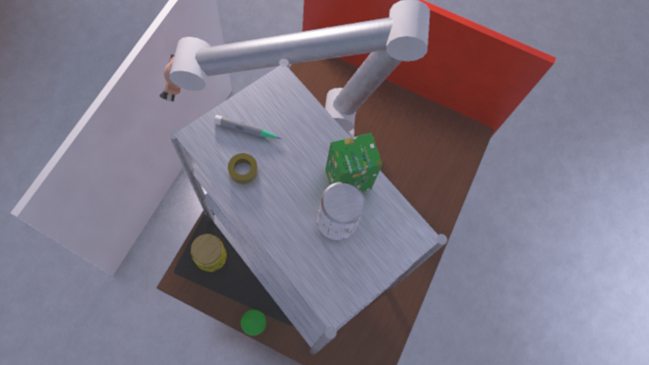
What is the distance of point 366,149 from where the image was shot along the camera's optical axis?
88.8cm

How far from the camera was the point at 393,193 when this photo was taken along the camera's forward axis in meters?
1.00

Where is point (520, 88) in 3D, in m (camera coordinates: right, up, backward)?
(0.545, 0.262, -1.478)

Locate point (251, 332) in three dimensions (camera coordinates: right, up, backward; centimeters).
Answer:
(-18.9, -39.0, -136.3)

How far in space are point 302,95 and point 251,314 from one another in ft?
2.05

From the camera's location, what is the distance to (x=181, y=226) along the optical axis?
2.13 meters

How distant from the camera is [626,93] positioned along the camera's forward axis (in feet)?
8.25

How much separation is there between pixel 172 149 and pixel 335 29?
109.6cm

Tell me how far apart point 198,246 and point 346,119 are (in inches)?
20.72

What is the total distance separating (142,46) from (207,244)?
0.60 metres

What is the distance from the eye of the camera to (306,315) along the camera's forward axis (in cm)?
108.0

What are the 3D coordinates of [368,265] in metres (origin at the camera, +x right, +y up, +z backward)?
(0.078, -0.148, -0.942)

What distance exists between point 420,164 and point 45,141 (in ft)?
5.24

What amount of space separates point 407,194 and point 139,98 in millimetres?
873

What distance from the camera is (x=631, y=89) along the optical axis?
8.290ft

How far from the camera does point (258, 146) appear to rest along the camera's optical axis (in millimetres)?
1009

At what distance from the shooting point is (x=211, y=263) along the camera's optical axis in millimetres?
1384

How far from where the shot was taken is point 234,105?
1037 mm

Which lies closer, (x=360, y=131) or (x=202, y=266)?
(x=202, y=266)
